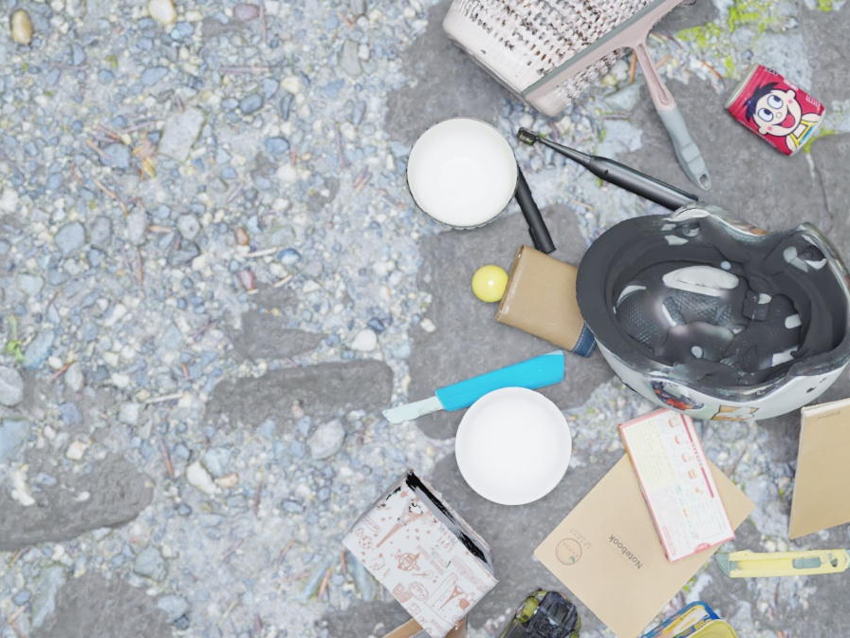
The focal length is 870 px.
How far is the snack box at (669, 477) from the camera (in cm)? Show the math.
Edges: (650, 412), (703, 551)
Actual span parallel to the image plane ≈ 15.9 cm
Span in pixels = sqrt((703 - 650)^2 + (551 - 412)^2) = 149 px
Depth = focal length * actual span / span in pixels = 870 * 15.9 / 149 = 92.8 cm
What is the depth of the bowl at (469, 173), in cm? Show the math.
Edges: (406, 173), (518, 173)
Actual span parallel to the image plane ≈ 11.9 cm
Span in pixels = 518 - 406 = 112 px
Depth = focal length * actual span / span in pixels = 870 * 11.9 / 112 = 92.4 cm
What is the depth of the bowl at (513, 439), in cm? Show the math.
Edges: (511, 387), (511, 506)
Actual span parallel to the image plane ≈ 12.4 cm
Span in pixels = 506 - 387 = 119 px
Depth = focal length * actual span / span in pixels = 870 * 12.4 / 119 = 90.7 cm
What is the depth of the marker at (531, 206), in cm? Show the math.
Edges: (518, 167), (552, 252)
Actual span parallel to the image plane ≈ 10.0 cm
Span in pixels = sqrt((552 - 518)^2 + (252 - 167)^2) = 92 px
Depth = focal length * actual span / span in pixels = 870 * 10.0 / 92 = 94.6 cm
